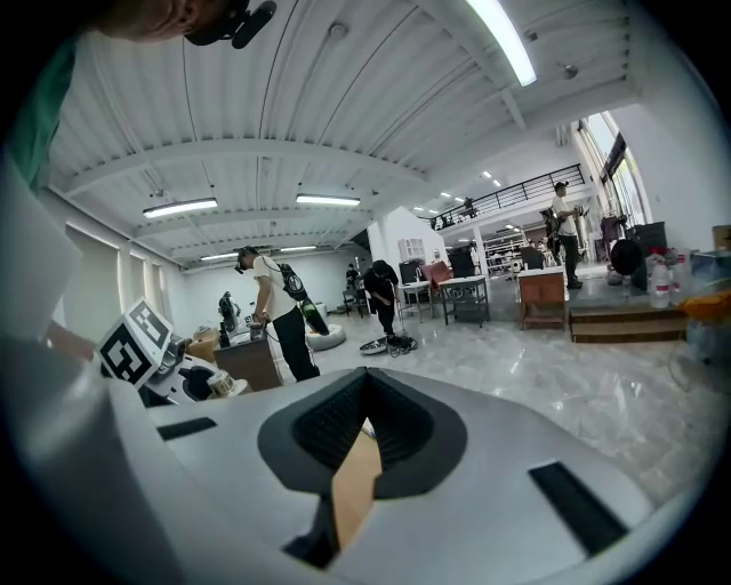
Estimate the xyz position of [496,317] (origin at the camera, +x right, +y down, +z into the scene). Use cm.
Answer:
(222.3, 57.2, 255.2)

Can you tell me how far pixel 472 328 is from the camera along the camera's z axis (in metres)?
2.550

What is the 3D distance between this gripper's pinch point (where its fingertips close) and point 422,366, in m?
2.077

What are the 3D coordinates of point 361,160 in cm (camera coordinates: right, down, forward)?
(-9.5, -182.9, 222.7)

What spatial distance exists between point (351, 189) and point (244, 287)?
14.466ft

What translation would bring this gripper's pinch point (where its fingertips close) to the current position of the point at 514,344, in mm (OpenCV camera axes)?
(1810, 691, 1568)

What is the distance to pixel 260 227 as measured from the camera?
3.980 m

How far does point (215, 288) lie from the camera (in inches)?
170.02

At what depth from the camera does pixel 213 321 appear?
14.029 feet

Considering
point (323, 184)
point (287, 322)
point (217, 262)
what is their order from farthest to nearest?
1. point (217, 262)
2. point (323, 184)
3. point (287, 322)

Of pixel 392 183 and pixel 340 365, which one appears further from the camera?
pixel 392 183

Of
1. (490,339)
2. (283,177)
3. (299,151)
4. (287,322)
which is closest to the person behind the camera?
(287,322)

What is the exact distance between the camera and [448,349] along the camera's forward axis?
209.8 centimetres

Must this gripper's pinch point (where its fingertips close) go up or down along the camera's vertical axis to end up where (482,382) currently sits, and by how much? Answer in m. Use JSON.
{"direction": "down", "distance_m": 0.843}

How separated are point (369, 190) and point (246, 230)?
3306mm

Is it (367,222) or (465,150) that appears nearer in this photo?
(465,150)

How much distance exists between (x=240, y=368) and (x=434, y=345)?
234.7cm

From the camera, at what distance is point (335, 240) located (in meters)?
5.320

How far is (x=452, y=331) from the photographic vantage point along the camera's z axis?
2.638 metres

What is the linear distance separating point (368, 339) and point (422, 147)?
3.426 metres

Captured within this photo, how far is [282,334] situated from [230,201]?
293.3 cm

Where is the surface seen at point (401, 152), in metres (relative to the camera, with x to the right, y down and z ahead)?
(0.534, -2.097, 2.326)

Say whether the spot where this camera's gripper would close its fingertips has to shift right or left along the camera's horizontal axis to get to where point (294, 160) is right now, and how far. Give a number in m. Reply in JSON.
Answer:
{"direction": "left", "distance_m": 1.065}

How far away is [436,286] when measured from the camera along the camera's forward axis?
12.243ft

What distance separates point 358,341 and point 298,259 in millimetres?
3345

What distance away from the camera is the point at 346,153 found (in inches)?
82.59

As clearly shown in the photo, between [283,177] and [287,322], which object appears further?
[283,177]
